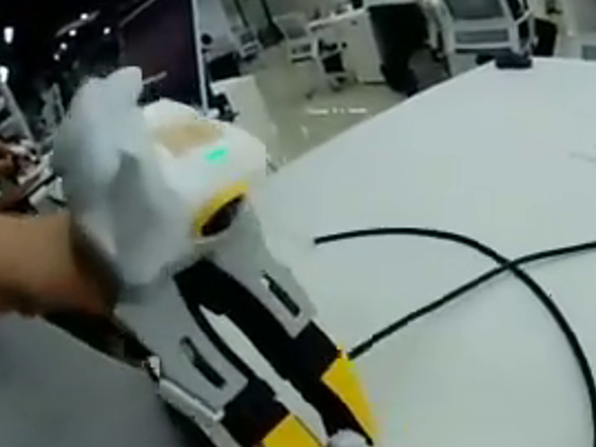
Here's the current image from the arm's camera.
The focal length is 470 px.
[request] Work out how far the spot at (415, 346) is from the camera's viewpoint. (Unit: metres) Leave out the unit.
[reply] 0.368
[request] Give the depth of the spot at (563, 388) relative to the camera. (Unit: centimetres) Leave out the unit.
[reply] 27.7
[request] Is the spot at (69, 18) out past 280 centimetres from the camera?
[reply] Yes.
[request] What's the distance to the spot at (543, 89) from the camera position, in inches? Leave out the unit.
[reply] 33.5
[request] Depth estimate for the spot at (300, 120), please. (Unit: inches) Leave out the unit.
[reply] 173.1
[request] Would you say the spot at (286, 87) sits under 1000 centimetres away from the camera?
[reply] Yes.
